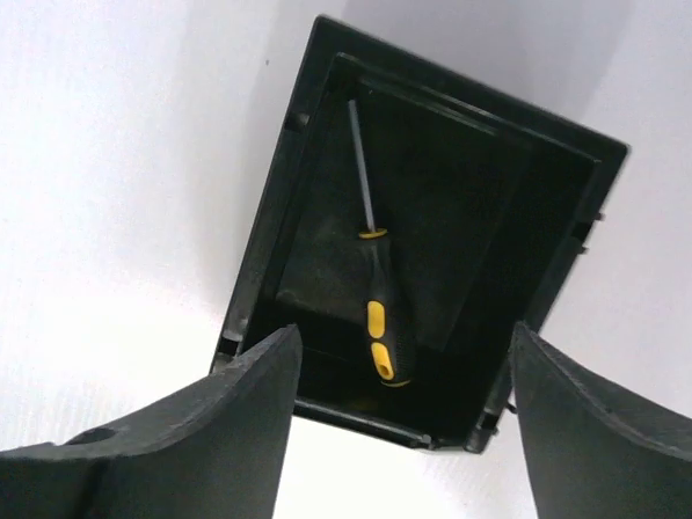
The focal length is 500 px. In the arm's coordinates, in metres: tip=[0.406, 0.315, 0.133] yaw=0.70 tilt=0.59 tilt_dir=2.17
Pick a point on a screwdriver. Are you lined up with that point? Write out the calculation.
Screwdriver: pixel (386, 307)
Spot straight below the gripper: (392, 246)
Error right in the image ≈ -0.003 m
Error up in the image ≈ -0.029 m
Image right, in the arm's axes = (cos(yaw), sin(yaw)) = (cos(0.70), sin(0.70)) = (0.765, 0.644)
Image up, in the arm's axes = (-sin(yaw), cos(yaw)) = (-0.644, 0.765)
Move = error right × image right + error up × image up = -0.003 × (0.765, 0.644) + (-0.029) × (-0.644, 0.765) = (0.016, -0.024) m
New position = tip + move = (0.406, 0.315) + (0.016, -0.024) = (0.422, 0.291) m
Distance to move = √(0.016² + (-0.024)²) = 0.029 m
Lined up (within 0.02 m)? 0.029 ≥ 0.02, so no
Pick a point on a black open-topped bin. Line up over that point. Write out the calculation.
Black open-topped bin: pixel (493, 174)
Spot straight below the gripper: (392, 246)
Error right in the image ≈ 0.050 m
Error up in the image ≈ 0.035 m
Image right, in the arm's axes = (cos(yaw), sin(yaw)) = (cos(0.70), sin(0.70)) = (0.765, 0.644)
Image up, in the arm's axes = (-sin(yaw), cos(yaw)) = (-0.644, 0.765)
Move = error right × image right + error up × image up = 0.050 × (0.765, 0.644) + 0.035 × (-0.644, 0.765) = (0.016, 0.059) m
New position = tip + move = (0.406, 0.315) + (0.016, 0.059) = (0.422, 0.374) m
Distance to move = √(0.016² + 0.059²) = 0.061 m
Lined up to begin with (within 0.02 m)? 0.061 ≥ 0.02, so no
